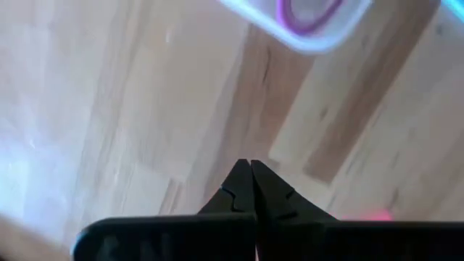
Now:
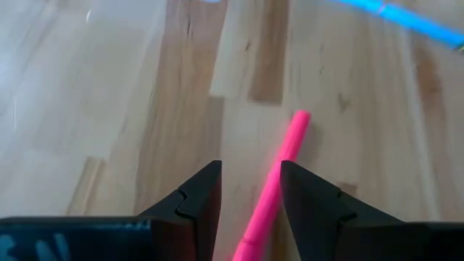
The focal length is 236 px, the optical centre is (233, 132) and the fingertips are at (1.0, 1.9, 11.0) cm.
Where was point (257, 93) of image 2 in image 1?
[311, 167]
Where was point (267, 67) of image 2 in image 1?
[335, 142]
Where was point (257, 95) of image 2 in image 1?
[310, 169]
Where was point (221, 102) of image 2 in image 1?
[276, 166]
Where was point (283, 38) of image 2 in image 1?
[366, 116]
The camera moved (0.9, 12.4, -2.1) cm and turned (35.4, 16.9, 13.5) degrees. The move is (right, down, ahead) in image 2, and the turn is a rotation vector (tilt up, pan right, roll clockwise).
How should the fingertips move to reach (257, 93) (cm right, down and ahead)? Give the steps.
Match in image 1: (311, 167)
Lens distortion: small
Without the rotation = (311, 167) rotated by (-35.4, -16.9, -13.5) degrees = (278, 328)
Disparity in y = 328 - 93 = 235 px
Pixels from centre = 328 - 132 = 196 px
Depth = (focal length * move down - pixels from centre * move ahead) / disparity = (236 * 12.4 - 196 * (-2.1)) / 235 = (2926.4 - (-411.6)) / 235 = 3338 / 235 = 14.2 cm
Right of the camera = (x - centre x) * depth / focal length = (257 - 233) * 14.2 / 236 = 1.4 cm
Down from the camera = (y - centre y) * depth / focal length = (93 - 132) * 14.2 / 236 = -2.3 cm
From the fingertips = (right, down, depth) - fingertips = (1.4, -2.3, 14.2) - (1.0, 1.9, 11.0) = (0.4, -4.2, 3.2) cm
Between the fingers? no
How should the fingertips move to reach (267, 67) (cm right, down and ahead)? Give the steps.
Match in image 1: (335, 142)
Lens distortion: small
Without the rotation = (335, 142) rotated by (-35.4, -16.9, -13.5) degrees = (289, 283)
Disparity in y = 283 - 67 = 216 px
Pixels from centre = 283 - 132 = 151 px
Depth = (focal length * move down - pixels from centre * move ahead) / disparity = (236 * 12.4 - 151 * (-2.1)) / 216 = (2926.4 - (-317.1)) / 216 = 3243.5 / 216 = 15.0 cm
Right of the camera = (x - centre x) * depth / focal length = (267 - 233) * 15.0 / 236 = 2.2 cm
Down from the camera = (y - centre y) * depth / focal length = (67 - 132) * 15.0 / 236 = -4.1 cm
From the fingertips = (right, down, depth) - fingertips = (2.2, -4.1, 15.0) - (1.0, 1.9, 11.0) = (1.2, -6.0, 4.0) cm
Between the fingers? no
